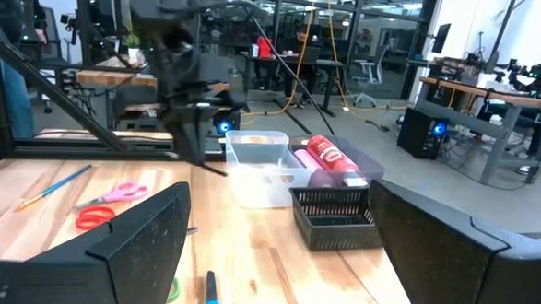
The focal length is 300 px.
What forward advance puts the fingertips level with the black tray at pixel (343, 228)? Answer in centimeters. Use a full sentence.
The fingertips would draw even with the black tray at pixel (343, 228) after a forward move of 26.2 cm.
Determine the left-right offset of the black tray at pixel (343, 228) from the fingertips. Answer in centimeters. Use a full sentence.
The TCP must translate sideways to align with the black tray at pixel (343, 228), by 10.8 cm to the right.
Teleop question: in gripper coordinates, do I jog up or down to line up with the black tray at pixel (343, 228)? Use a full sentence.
In the gripper frame, the vertical direction toward the black tray at pixel (343, 228) is down.
